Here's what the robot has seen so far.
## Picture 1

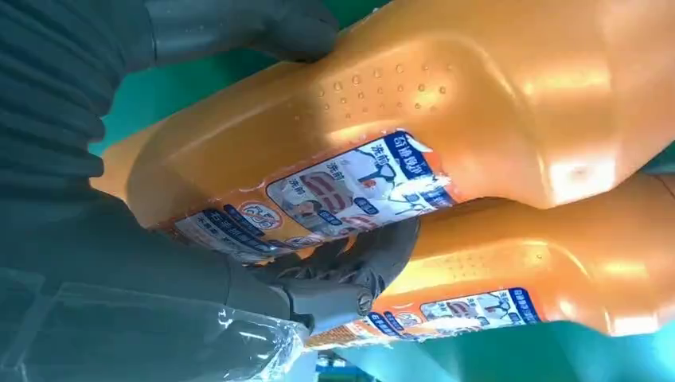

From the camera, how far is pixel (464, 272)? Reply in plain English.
Close to 15.4 cm.

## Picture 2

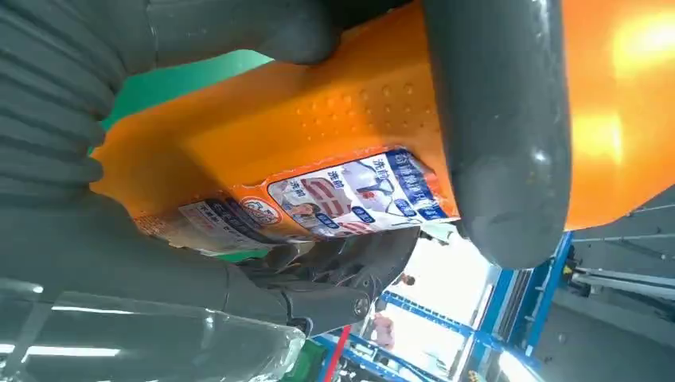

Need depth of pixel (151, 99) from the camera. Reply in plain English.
I'd estimate 34.5 cm.

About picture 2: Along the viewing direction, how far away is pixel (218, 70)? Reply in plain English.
The camera is 41.6 cm from pixel (218, 70).

